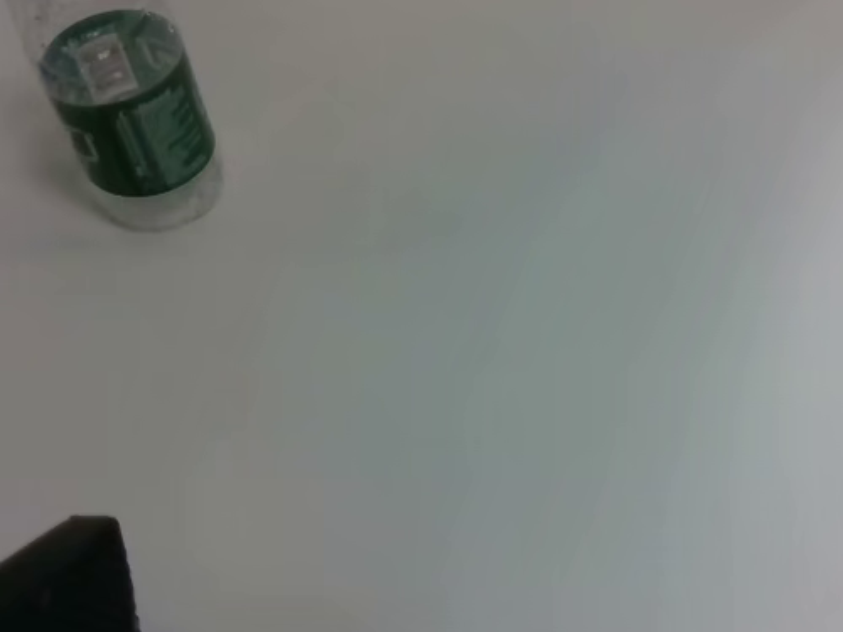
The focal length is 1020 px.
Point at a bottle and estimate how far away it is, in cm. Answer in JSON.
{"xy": [127, 101], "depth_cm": 38.1}
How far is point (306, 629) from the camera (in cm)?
34.2
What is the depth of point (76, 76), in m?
0.37
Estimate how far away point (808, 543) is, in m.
0.38
